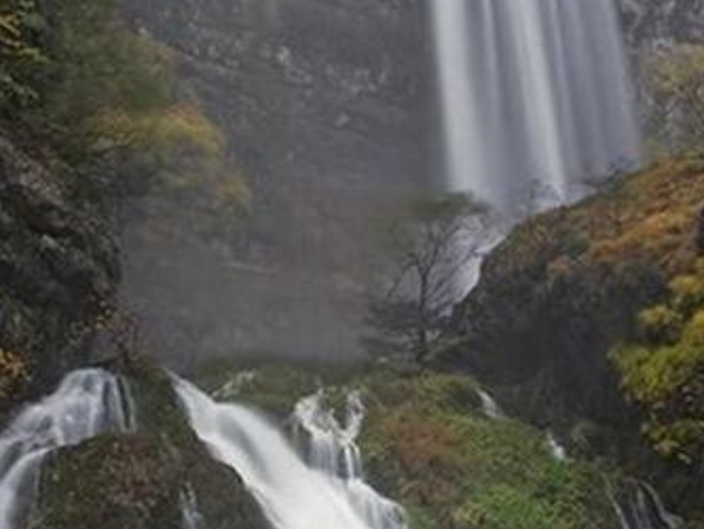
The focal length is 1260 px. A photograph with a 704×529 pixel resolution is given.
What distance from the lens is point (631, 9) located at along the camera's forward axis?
59468mm

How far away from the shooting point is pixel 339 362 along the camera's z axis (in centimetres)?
3988

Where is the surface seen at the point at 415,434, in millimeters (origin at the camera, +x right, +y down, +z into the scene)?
(1422, 3883, 29056)

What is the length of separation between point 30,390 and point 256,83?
31229 millimetres

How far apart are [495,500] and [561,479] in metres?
1.70

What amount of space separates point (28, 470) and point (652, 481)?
13.9 m

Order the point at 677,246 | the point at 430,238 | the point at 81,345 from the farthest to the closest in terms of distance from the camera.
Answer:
the point at 430,238, the point at 677,246, the point at 81,345

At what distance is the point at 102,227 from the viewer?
27.1 meters

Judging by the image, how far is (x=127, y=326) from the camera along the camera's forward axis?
2626 cm

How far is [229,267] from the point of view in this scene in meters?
47.4

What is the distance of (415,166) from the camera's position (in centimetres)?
5544

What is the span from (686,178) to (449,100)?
68.3 ft

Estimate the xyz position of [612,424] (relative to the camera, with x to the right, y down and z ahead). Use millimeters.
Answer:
(6067, 3741, 30321)

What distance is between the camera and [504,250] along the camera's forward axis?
1490 inches

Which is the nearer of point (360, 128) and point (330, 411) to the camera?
point (330, 411)

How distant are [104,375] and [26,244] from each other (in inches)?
120

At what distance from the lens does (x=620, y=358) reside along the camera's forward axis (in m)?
28.1

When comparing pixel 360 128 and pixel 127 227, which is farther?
pixel 360 128

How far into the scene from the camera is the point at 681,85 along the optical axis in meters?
37.7

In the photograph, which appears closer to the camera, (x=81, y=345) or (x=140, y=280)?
(x=81, y=345)

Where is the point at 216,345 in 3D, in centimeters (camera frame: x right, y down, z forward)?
(-461, 277, 4253)

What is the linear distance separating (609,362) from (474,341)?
6610mm

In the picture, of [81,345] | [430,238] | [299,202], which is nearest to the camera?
[81,345]
